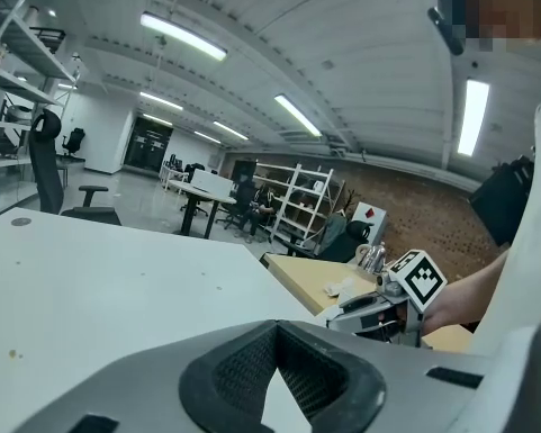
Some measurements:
deeper object, the surface at (321, 244) vs the surface at (180, 167): surface at (180, 167)
estimated depth of the surface at (381, 151) (meters): 3.36
depth of the surface at (350, 328) (meters): 0.20
spatial distance the surface at (205, 210) to the surface at (306, 198) (meters): 2.59
the surface at (306, 198) depth estimate (meters): 4.21
camera range to the surface at (287, 138) (meters): 4.39
the surface at (205, 210) z-depth (meters): 4.25
